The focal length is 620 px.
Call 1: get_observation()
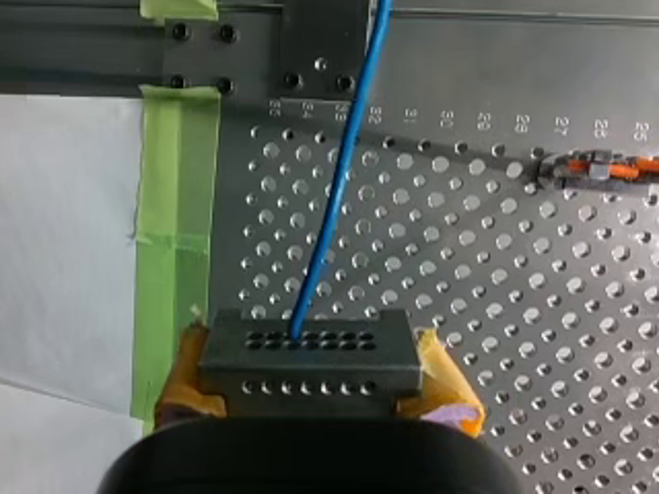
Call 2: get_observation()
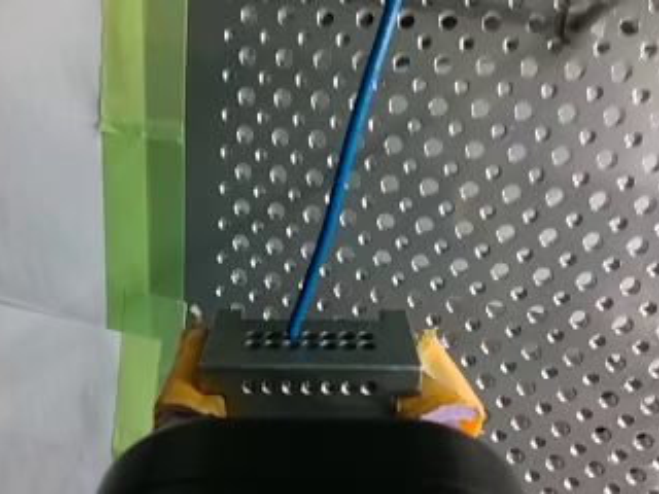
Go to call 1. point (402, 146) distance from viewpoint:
359mm.
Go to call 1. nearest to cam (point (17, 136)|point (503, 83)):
Point (503, 83).
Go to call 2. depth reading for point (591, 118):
299mm.
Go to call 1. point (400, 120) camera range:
357mm.
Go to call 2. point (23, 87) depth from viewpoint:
356mm.
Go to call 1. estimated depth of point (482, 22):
344mm.
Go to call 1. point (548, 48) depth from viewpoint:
340mm.
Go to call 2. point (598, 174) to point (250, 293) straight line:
189mm.
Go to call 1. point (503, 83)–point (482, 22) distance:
35mm.
